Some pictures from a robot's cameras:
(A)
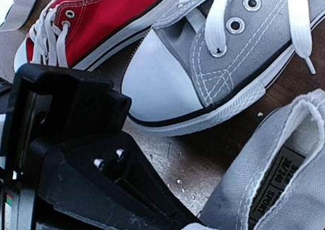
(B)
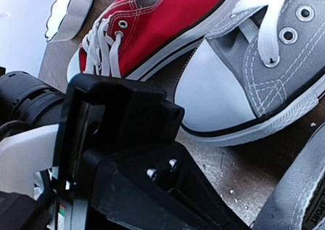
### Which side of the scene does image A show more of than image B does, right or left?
right

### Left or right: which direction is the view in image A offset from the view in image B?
right

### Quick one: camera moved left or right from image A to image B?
left

